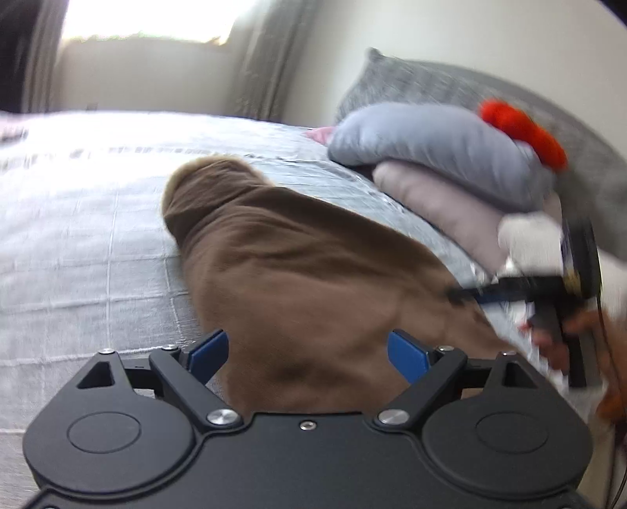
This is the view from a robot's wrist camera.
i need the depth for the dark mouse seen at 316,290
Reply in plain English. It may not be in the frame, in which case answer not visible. not visible
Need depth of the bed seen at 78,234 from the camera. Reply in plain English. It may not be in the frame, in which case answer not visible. Close to 29 cm.
